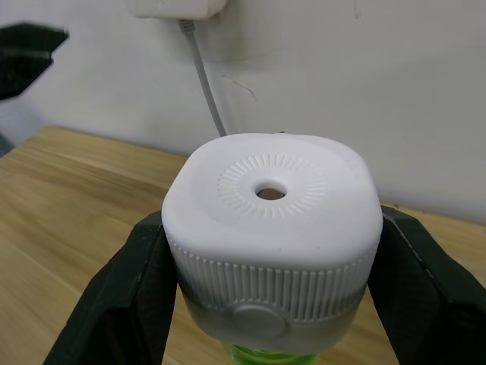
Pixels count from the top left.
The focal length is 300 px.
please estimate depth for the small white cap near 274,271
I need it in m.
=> Approx. 0.063 metres.
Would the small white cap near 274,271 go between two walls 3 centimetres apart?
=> No.
